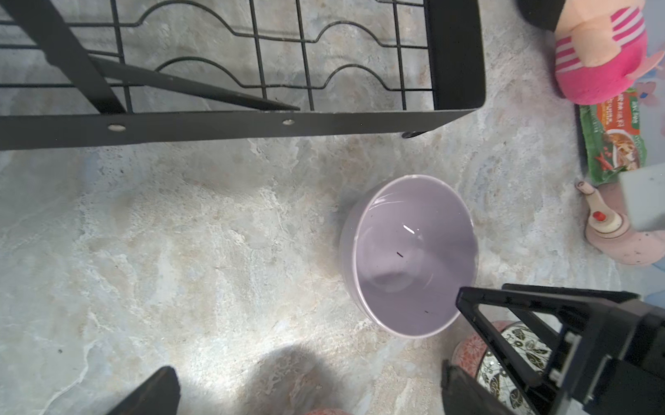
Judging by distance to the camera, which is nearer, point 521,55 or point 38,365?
point 38,365

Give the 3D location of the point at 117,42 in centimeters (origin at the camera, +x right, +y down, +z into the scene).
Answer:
(-15.2, -10.9, 18.9)

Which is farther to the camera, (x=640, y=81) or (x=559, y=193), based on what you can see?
(x=640, y=81)

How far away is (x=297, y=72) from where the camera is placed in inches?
9.42

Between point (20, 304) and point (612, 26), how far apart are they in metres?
0.561

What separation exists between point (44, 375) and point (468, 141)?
411 millimetres

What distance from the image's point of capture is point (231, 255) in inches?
8.51

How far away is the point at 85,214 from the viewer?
0.587 ft

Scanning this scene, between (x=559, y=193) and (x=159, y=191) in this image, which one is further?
(x=559, y=193)

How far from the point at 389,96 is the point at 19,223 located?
0.988 ft

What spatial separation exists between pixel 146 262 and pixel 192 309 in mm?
47

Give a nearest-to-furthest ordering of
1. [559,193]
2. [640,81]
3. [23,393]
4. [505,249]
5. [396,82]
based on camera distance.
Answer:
[23,393]
[396,82]
[505,249]
[559,193]
[640,81]

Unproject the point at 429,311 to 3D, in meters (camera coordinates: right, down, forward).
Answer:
(0.079, 0.081, 0.233)

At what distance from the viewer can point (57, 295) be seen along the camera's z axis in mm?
171

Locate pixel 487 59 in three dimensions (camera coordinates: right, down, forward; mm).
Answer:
(172, -154, 330)

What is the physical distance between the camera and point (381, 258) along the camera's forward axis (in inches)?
10.32

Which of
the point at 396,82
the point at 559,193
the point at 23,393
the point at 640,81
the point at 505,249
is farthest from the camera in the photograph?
the point at 640,81

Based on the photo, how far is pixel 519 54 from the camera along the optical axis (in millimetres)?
350

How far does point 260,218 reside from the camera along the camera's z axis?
227 millimetres

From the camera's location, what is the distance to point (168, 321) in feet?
0.644

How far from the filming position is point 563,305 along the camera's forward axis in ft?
0.536

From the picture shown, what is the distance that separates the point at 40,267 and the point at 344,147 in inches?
9.48

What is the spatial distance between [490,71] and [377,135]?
164 millimetres
